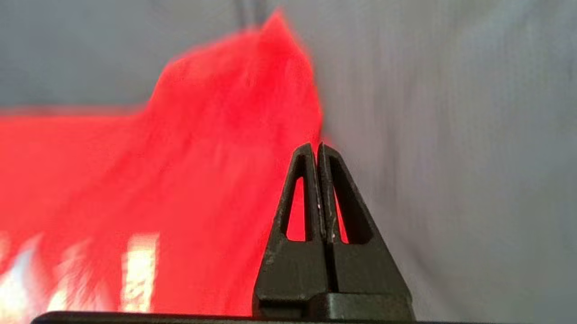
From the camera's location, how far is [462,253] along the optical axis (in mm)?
234

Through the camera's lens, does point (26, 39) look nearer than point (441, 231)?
No

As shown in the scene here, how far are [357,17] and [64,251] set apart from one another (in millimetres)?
351

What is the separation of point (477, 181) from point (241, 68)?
230mm

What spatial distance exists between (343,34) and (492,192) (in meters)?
0.197

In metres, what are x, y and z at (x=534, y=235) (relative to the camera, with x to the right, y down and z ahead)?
(0.195, 0.057, 0.227)

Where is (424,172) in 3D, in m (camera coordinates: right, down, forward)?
(0.118, 0.008, 0.252)

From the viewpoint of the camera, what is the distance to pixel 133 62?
12.16 inches

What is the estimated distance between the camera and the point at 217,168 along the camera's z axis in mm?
258

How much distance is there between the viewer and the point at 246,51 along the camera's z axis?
0.906ft

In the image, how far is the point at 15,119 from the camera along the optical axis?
30.7 centimetres

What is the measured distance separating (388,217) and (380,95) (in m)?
0.113

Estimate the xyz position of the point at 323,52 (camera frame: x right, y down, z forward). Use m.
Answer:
(0.034, -0.110, 0.285)

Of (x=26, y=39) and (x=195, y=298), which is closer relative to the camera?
(x=195, y=298)

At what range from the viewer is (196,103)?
268 millimetres

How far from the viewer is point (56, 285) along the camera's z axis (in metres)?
0.251

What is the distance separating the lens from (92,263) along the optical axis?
0.252m

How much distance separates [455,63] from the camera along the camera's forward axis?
0.268 meters

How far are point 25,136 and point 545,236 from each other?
1.592 ft

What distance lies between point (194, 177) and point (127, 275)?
101mm
